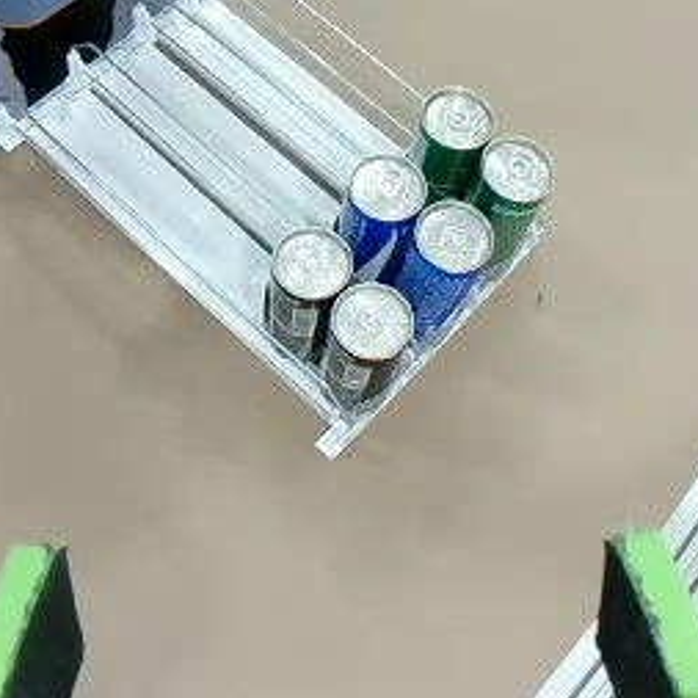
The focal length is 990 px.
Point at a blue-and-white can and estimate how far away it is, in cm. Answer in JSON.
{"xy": [387, 191], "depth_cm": 63.7}
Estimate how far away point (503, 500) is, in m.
0.70
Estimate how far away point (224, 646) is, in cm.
63.1
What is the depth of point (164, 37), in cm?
84.1
